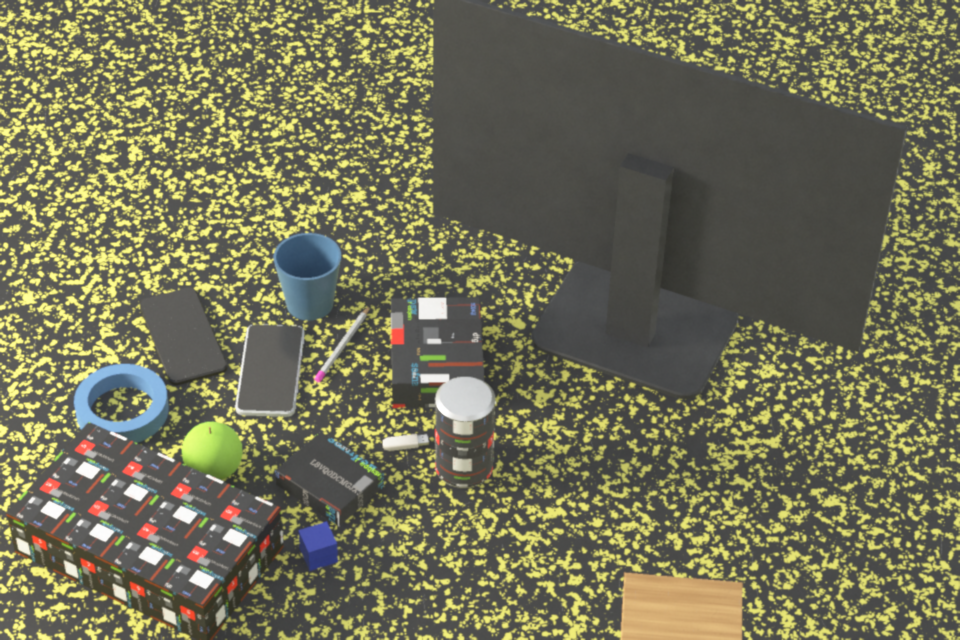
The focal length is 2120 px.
### Range to the spot at (x=726, y=254)? Roughly is fine. Reply in plain English.
2.4m.

### What's the distance to the phone at (x=270, y=370) from the camera position? Roughly is fine. Reply in plain English.
Looks like 2.5m.

### So how far away from us is the box at (x=433, y=346) in this picture? Roughly is fine. Reply in plain English.
About 2.5m.

### Tell me how far into the scene the spot at (x=587, y=246) sits, measured from the camera. Roughly is fine. Reply in plain English.
Estimated at 2.5m.

